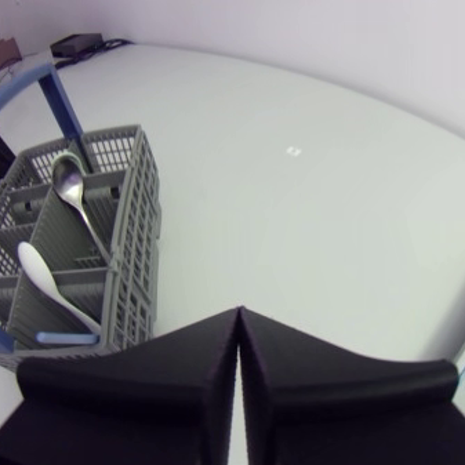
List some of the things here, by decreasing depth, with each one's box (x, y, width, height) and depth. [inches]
black power adapter: [51, 33, 52, 25]; 32.0 in
metal spoon: [52, 152, 57, 112]; 9.5 in
metal spoon: [18, 241, 83, 94]; 7.4 in

